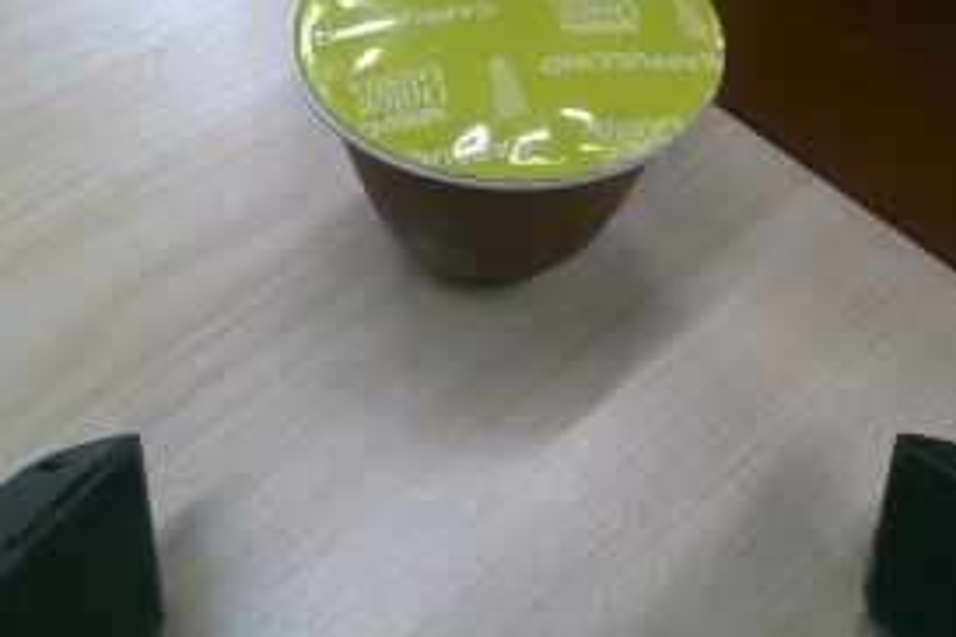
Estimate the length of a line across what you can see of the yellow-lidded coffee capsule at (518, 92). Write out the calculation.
Real size ~ 4.8 cm
Edges: (306, 92), (712, 92)
Apparent size = 712 - 306 = 406 px
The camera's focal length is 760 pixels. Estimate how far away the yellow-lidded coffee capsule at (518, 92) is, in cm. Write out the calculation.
Distance = focal length * real size / apparent size = 760 * 4.8 / 406 = 9.0 cm
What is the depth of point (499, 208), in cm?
9.2
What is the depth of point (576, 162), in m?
0.086
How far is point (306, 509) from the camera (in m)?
0.108
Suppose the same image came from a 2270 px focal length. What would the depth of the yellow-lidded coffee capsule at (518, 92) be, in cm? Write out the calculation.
Distance = focal length * real size / apparent size = 2270 * 4.8 / 406 = 26.8 cm
